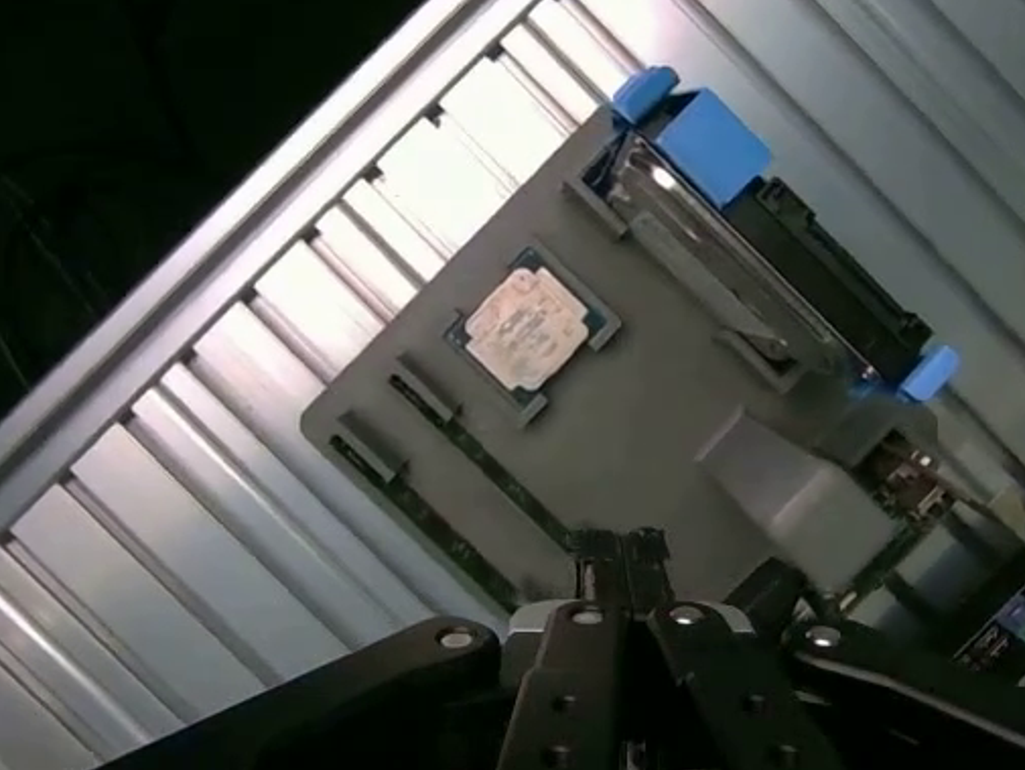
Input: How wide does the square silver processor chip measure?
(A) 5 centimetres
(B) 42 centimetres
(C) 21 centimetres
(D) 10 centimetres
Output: (A) 5 centimetres
